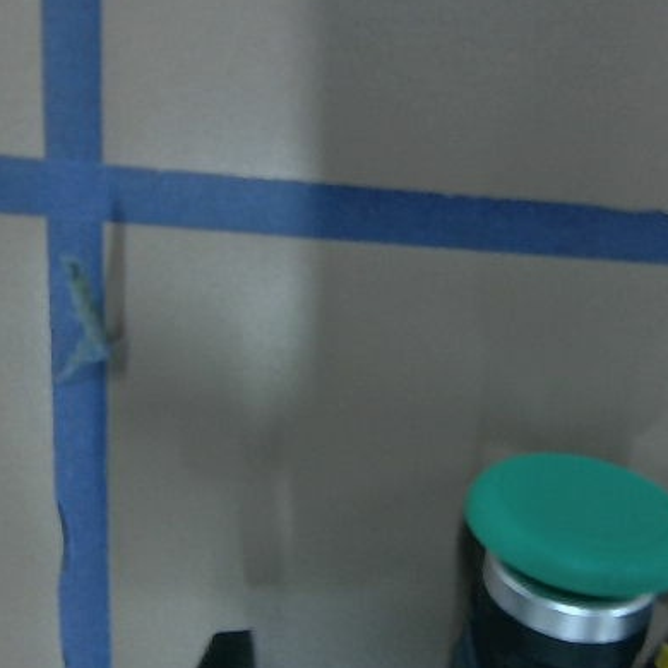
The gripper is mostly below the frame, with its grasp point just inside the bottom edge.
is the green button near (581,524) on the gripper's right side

yes

